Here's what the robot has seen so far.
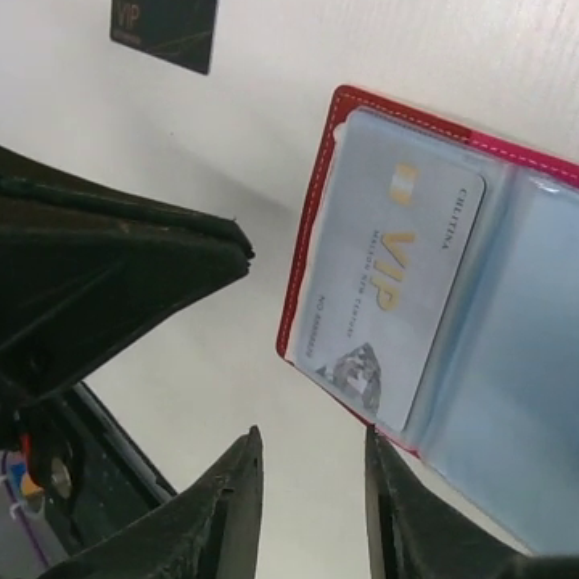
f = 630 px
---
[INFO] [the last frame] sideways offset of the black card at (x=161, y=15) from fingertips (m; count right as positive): -0.070
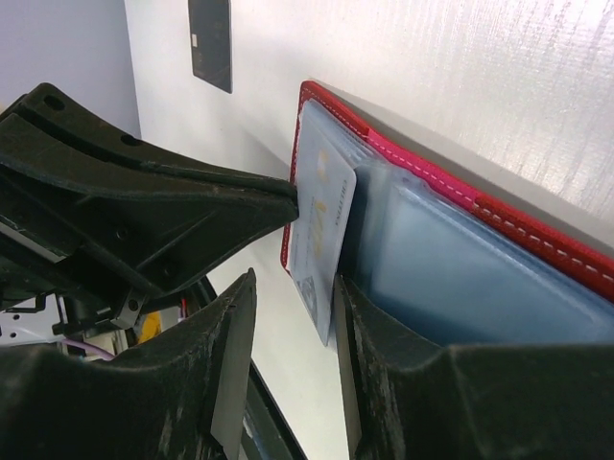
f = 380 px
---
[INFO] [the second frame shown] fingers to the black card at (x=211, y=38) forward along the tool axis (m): 0.180
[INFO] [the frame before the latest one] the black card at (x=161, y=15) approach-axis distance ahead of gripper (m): 0.212
